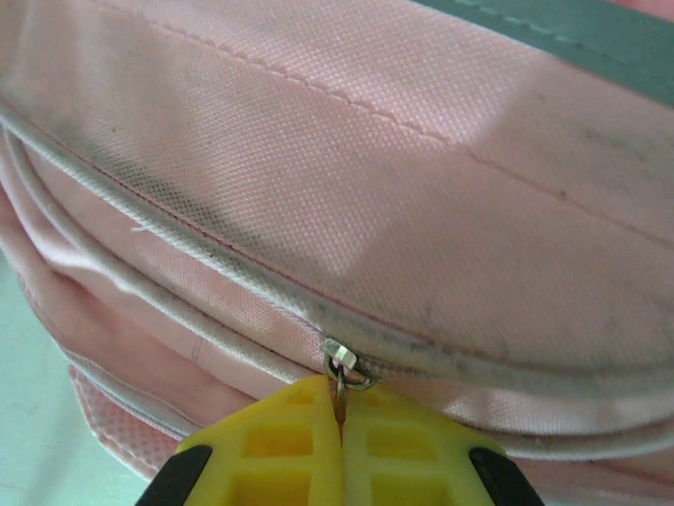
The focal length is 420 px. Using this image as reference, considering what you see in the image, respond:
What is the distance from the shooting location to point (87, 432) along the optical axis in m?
0.234

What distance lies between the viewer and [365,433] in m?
0.069

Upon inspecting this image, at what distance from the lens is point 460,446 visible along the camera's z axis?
0.064 meters

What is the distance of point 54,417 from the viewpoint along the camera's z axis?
0.242m

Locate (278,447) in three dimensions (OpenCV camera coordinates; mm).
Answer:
(-10, 34, 72)

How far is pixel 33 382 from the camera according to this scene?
246 millimetres

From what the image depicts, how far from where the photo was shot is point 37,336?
0.245m

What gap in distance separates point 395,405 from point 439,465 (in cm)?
1.9

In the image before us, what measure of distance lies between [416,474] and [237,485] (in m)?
0.026

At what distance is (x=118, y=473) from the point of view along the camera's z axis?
229 mm

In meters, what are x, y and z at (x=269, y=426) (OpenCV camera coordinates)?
(-0.011, 0.030, 0.071)

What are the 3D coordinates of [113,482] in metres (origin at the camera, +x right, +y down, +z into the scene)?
(-0.124, 0.128, 0.230)

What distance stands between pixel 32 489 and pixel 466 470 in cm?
29.6

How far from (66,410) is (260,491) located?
0.238 m

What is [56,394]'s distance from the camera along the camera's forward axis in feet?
0.792

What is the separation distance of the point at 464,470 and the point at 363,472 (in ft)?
0.047

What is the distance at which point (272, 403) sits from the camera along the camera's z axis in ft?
0.256

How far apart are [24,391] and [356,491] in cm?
27.7
